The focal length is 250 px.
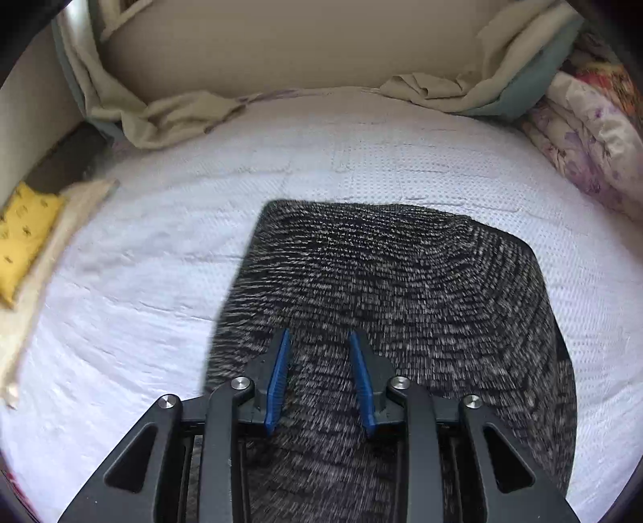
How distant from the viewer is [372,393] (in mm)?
73

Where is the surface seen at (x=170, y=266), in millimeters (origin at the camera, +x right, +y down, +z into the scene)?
(-167, -8, 243)

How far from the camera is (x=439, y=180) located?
10.17 inches

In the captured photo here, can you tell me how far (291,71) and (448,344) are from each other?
752mm

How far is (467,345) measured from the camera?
0.401 ft

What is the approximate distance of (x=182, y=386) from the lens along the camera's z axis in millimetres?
160

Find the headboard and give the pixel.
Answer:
(281, 44)

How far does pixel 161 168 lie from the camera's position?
1.370 ft

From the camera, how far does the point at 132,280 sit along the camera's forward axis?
0.243 m

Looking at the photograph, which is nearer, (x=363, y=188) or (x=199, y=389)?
(x=199, y=389)

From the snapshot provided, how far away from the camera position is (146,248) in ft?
0.896

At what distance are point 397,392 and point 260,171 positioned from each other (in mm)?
332

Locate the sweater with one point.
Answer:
(401, 289)

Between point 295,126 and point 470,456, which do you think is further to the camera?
point 295,126

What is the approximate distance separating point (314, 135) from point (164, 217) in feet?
0.891

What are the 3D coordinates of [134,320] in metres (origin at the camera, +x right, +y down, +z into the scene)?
(-0.195, 0.049, 0.205)

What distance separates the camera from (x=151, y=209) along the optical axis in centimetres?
32.6

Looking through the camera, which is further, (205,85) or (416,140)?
(205,85)

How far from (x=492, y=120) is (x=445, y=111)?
11.5 centimetres
